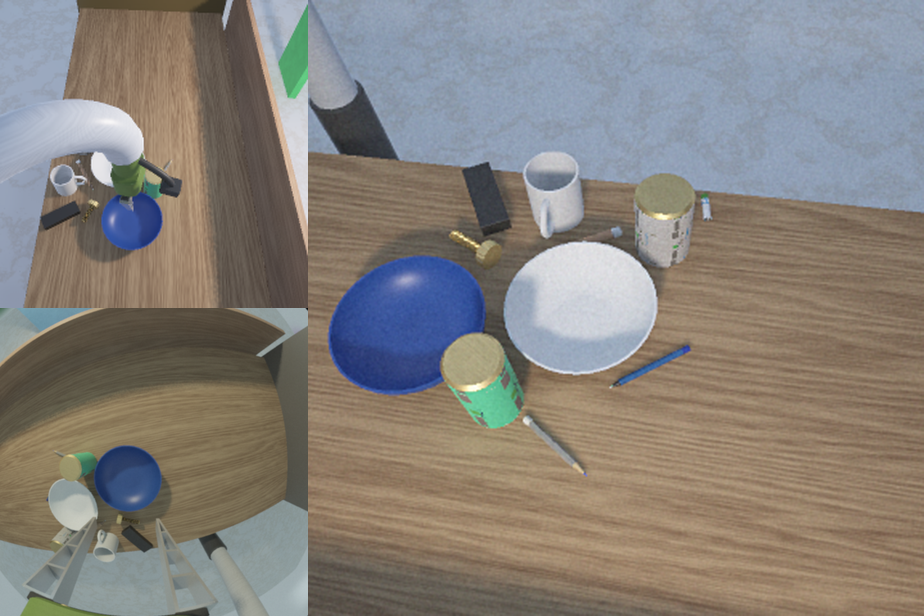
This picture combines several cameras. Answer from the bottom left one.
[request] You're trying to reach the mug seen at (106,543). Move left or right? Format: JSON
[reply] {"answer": "left"}
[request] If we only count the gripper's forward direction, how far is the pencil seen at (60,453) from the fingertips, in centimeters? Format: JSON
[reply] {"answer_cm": 30.0}
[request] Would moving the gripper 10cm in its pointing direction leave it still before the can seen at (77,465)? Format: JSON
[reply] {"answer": true}
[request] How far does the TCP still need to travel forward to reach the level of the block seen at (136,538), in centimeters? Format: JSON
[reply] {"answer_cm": 26.0}
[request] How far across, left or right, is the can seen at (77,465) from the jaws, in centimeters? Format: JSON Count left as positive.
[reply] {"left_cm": 13.2}
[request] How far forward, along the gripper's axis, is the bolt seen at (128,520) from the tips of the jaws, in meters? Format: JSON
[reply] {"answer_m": 0.264}
